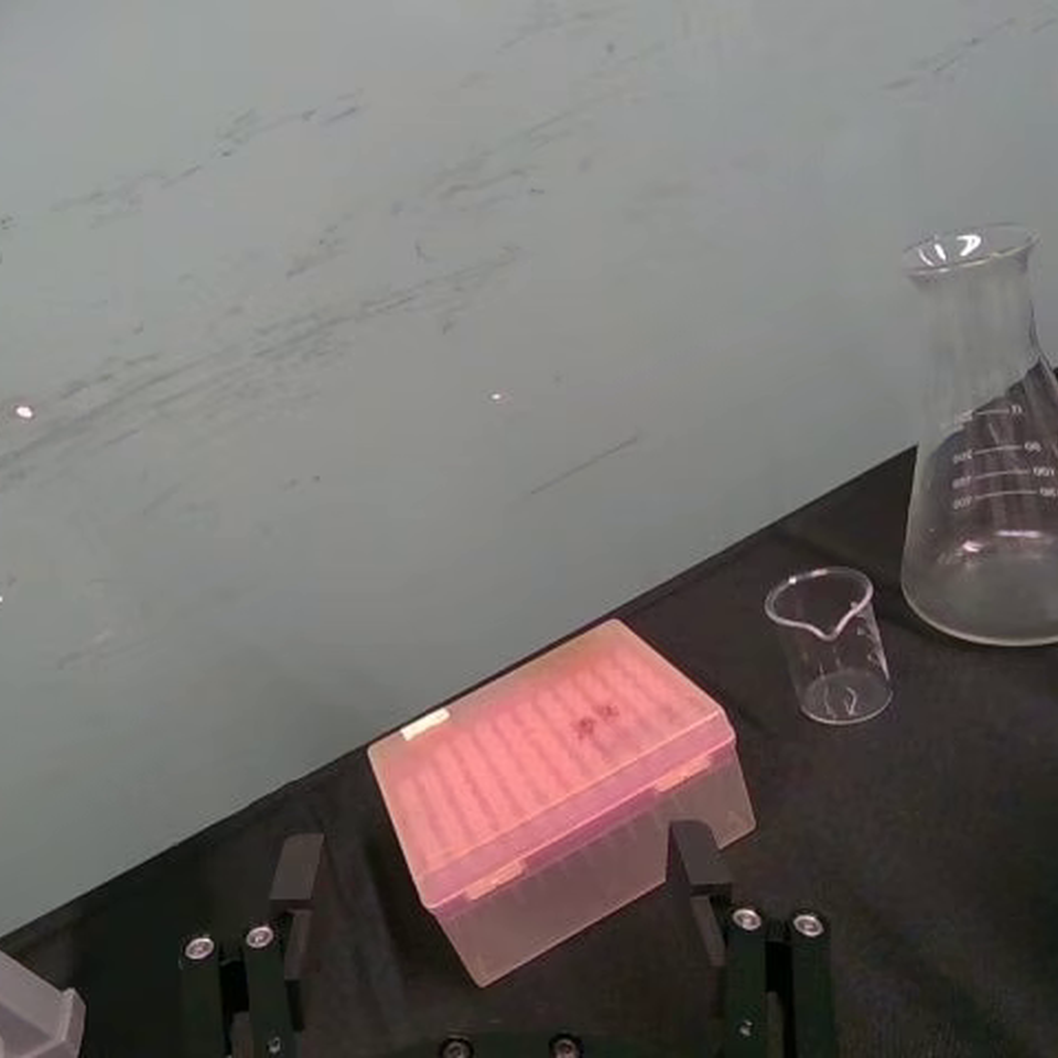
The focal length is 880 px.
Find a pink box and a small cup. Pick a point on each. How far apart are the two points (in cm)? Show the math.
Pink box: at (549, 785), depth ≈ 29.5 cm
Small cup: at (829, 646), depth ≈ 31.4 cm
Gap across the image ≈ 11.2 cm
Depth gap = 31.4 - 29.5 = 1.9 cm
Total distance = sqrt(gap across the image^2 + depth gap^2) = sqrt(11.2^2 + 1.9^2) = 11.4 cm
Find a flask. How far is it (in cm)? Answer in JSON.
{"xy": [1012, 474], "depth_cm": 30.6}
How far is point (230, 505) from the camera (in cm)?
61.1
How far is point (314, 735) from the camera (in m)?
0.681
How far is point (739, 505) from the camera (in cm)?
74.3
